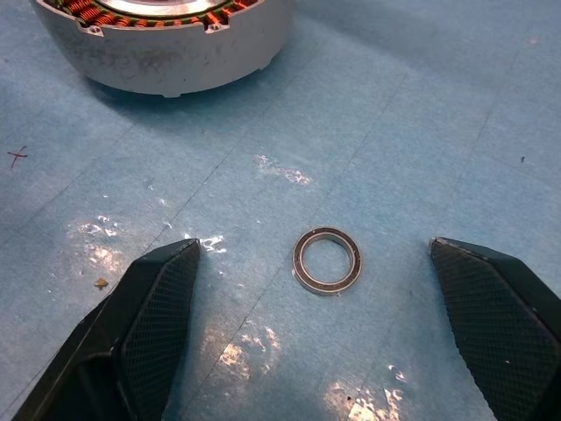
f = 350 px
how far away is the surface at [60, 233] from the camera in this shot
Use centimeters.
10.6 centimetres

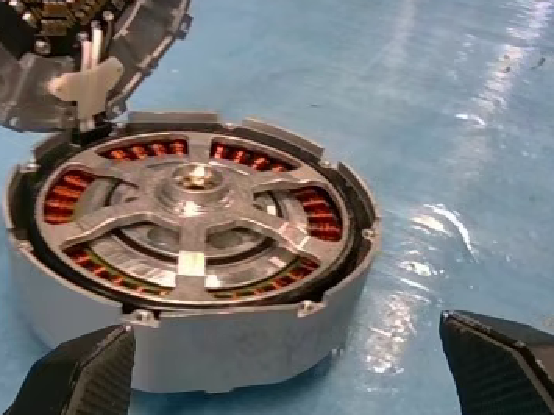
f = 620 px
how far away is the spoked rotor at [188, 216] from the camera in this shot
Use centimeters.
15.1 centimetres

